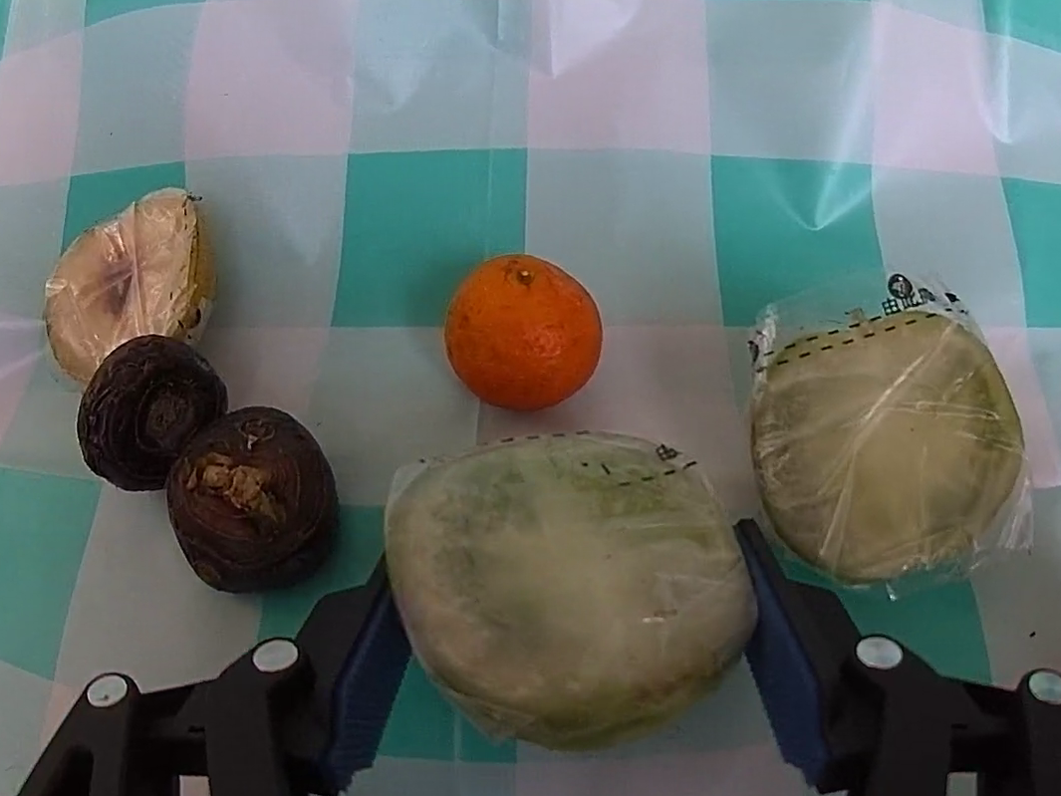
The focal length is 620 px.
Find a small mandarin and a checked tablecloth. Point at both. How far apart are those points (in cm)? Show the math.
Small mandarin: pixel (523, 347), depth ≈ 13.9 cm
Checked tablecloth: pixel (583, 88), depth ≈ 17.9 cm
Offset in the image plane ≈ 8.6 cm
Depth offset = 17.9 − 13.9 = 4.0 cm
Distance = √(offset in the image plane² + depth offset²) = √(8.6² + 4.0²) = 9.5 cm
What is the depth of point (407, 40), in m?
0.17
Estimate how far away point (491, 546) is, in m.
0.10
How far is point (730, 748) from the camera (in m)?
0.11
